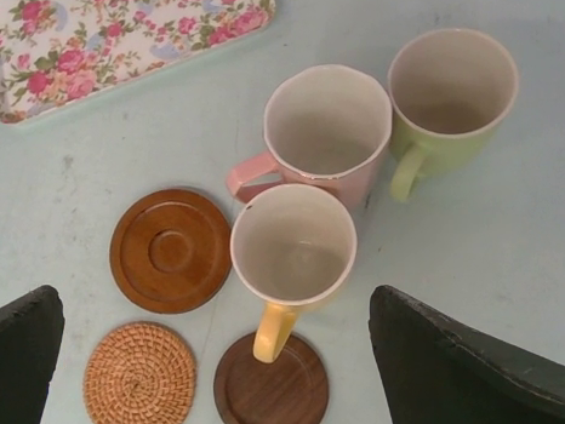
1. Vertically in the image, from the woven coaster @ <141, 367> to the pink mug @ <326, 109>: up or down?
up
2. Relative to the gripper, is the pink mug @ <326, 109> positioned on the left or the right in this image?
right
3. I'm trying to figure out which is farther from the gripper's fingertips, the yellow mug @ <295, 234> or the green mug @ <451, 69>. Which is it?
the green mug
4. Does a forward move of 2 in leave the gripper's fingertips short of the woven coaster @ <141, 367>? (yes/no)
yes
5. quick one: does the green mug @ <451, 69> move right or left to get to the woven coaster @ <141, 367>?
left
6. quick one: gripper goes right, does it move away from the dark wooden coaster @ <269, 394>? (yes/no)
no
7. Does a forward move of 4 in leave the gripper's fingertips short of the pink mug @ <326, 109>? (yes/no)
yes
